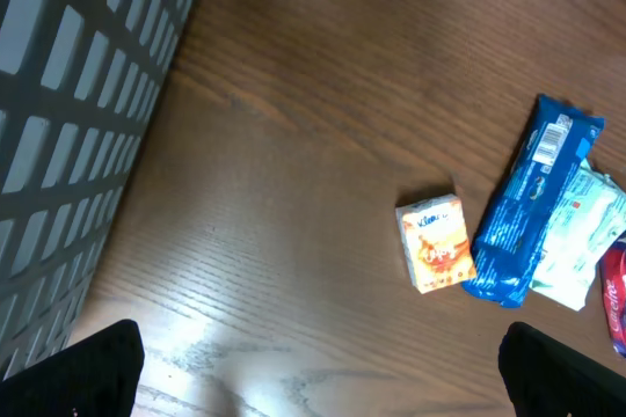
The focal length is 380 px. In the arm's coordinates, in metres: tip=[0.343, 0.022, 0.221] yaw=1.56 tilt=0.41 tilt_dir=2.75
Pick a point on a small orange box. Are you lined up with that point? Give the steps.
Small orange box: at (430, 219)
Going straight down, the gripper lands at: (274, 228)
Error right in the picture ≈ 0.127 m
Error up in the picture ≈ 0.009 m
Picture right, in the arm's axes = (cos(yaw), sin(yaw)) = (cos(1.56), sin(1.56)) = (0.011, 1.000)
Picture up, in the arm's axes = (-sin(yaw), cos(yaw)) = (-1.000, 0.011)
Move = error right · picture right + error up · picture up = 0.127 · (0.011, 1.000) + 0.009 · (-1.000, 0.011) = (-0.008, 0.127) m
New position = tip + move = (0.343, 0.022) + (-0.008, 0.127) = (0.335, 0.149) m
Distance to move = √((-0.008)² + 0.127²) = 0.127 m
Lined up (within 0.02 m)? 0.127 ≥ 0.02, so no
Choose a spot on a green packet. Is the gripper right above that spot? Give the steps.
Green packet: at (596, 210)
Going straight down, the gripper lands at: (274, 228)
Error right in the picture ≈ 0.277 m
Error up in the picture ≈ 0.018 m
Picture right, in the arm's axes = (cos(yaw), sin(yaw)) = (cos(1.56), sin(1.56)) = (0.011, 1.000)
Picture up, in the arm's axes = (-sin(yaw), cos(yaw)) = (-1.000, 0.011)
Move = error right · picture right + error up · picture up = 0.277 · (0.011, 1.000) + 0.018 · (-1.000, 0.011) = (-0.015, 0.277) m
New position = tip + move = (0.343, 0.022) + (-0.015, 0.277) = (0.328, 0.299) m
Distance to move = √((-0.015)² + 0.277²) = 0.277 m
Lined up (within 0.02 m)? 0.277 ≥ 0.02, so no
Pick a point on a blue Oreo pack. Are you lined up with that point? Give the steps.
Blue Oreo pack: at (508, 243)
Going straight down, the gripper lands at: (274, 228)
Error right in the picture ≈ 0.203 m
Error up in the picture ≈ -0.013 m
Picture right, in the arm's axes = (cos(yaw), sin(yaw)) = (cos(1.56), sin(1.56)) = (0.011, 1.000)
Picture up, in the arm's axes = (-sin(yaw), cos(yaw)) = (-1.000, 0.011)
Move = error right · picture right + error up · picture up = 0.203 · (0.011, 1.000) + (-0.013) · (-1.000, 0.011) = (0.015, 0.203) m
New position = tip + move = (0.343, 0.022) + (0.015, 0.203) = (0.358, 0.225) m
Distance to move = √(0.015² + 0.203²) = 0.204 m
Lined up (within 0.02 m)? 0.204 ≥ 0.02, so no
